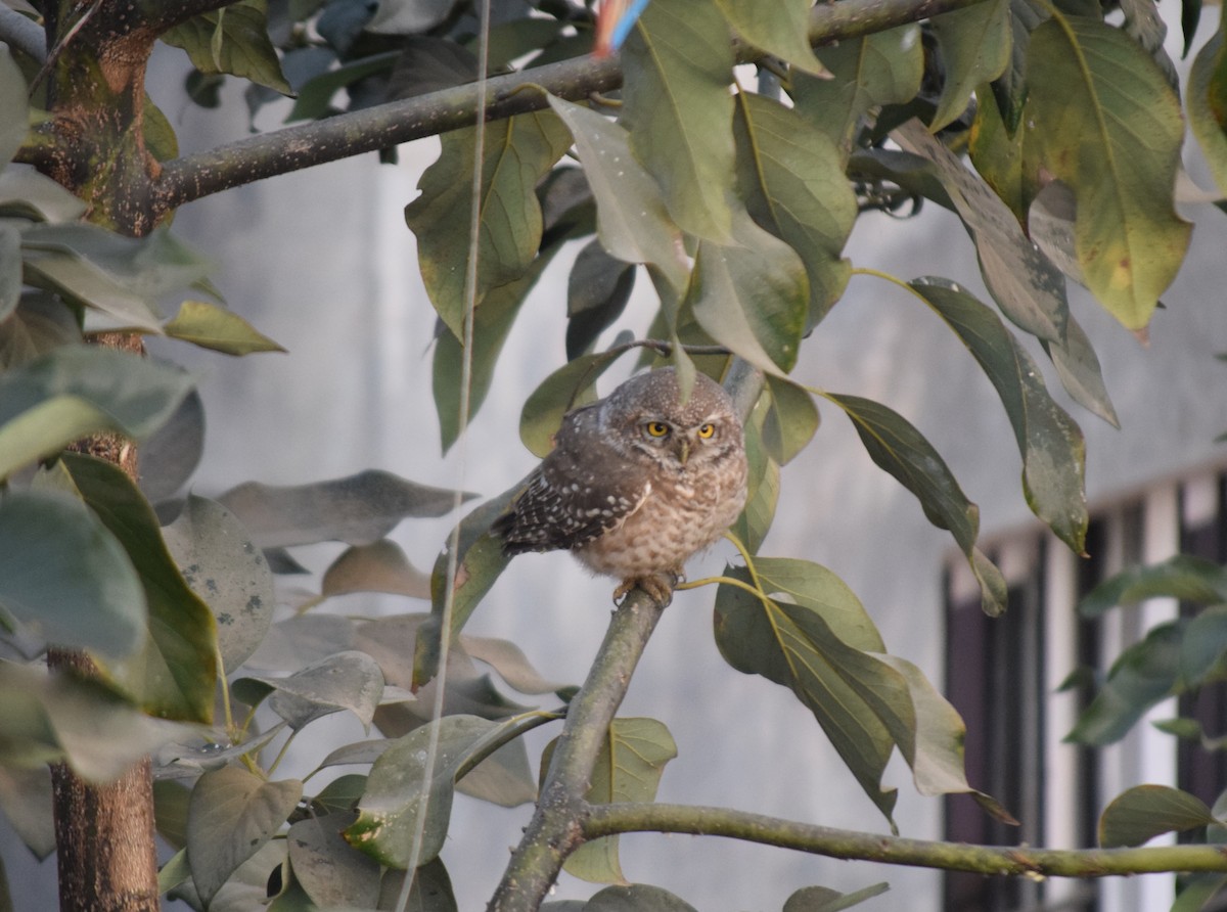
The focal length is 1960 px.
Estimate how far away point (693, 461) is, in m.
1.46
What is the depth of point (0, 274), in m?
0.82
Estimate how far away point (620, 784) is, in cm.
116.1
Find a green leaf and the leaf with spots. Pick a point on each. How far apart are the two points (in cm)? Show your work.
Green leaf: pixel (1106, 157), depth: about 102.3 cm
Leaf with spots: pixel (223, 575), depth: about 107.9 cm
Difference in the image plane: about 52.2 cm
Depth difference = 107.9 - 102.3 = 5.6 cm
Total distance = sqrt(difference in the image plane^2 + depth difference^2) = sqrt(52.2^2 + 5.6^2) = 52.5 cm
